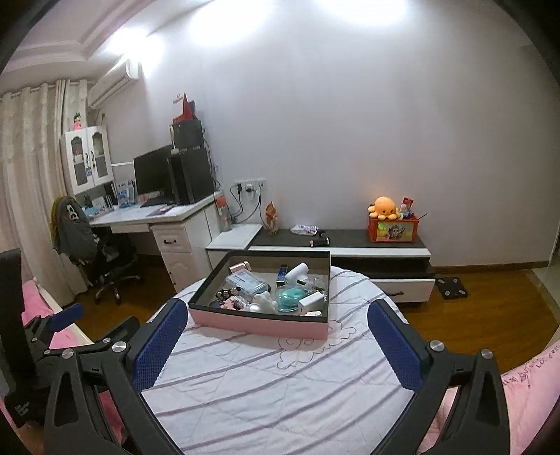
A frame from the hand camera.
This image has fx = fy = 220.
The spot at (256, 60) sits 4 ft from the camera.
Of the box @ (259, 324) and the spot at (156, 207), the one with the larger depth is the spot at (156, 207).
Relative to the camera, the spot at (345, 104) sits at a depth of 4 ft.
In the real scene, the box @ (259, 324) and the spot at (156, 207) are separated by 5 ft, point to point.
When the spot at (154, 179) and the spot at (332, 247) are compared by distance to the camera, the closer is the spot at (332, 247).
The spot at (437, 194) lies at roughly 4 ft from the camera.
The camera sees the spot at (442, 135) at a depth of 3 ft.
